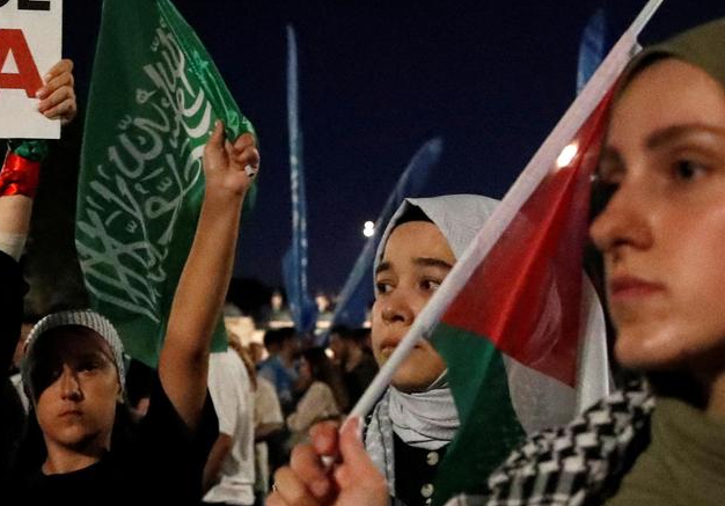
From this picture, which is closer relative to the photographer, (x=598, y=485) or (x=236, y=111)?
(x=598, y=485)

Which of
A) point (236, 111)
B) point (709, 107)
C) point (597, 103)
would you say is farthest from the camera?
point (236, 111)

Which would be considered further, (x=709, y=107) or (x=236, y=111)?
(x=236, y=111)

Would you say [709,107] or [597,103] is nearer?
[709,107]

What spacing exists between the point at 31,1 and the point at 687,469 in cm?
276

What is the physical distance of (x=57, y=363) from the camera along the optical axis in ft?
13.0

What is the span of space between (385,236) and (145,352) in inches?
44.7

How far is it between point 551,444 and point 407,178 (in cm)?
490

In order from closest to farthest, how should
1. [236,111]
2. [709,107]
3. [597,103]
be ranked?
[709,107], [597,103], [236,111]

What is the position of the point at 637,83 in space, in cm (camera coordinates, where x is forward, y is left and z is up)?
(186, -32, 20)

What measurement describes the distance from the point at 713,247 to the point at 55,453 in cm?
257

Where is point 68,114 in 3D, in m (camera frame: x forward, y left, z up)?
(4.00, 0.78, 0.37)

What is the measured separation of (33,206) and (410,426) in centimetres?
140

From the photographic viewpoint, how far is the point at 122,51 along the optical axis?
179 inches

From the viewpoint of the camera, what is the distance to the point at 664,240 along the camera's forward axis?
1737mm

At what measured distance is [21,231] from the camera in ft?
13.1

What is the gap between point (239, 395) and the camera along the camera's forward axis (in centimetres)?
948

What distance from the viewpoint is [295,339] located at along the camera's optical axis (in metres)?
18.3

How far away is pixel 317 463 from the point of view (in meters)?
2.01

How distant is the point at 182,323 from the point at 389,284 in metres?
0.59

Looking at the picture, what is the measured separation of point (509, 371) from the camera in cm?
232

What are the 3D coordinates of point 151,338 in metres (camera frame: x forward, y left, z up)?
(4.23, 0.59, -0.24)

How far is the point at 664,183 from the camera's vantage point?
1.76 m
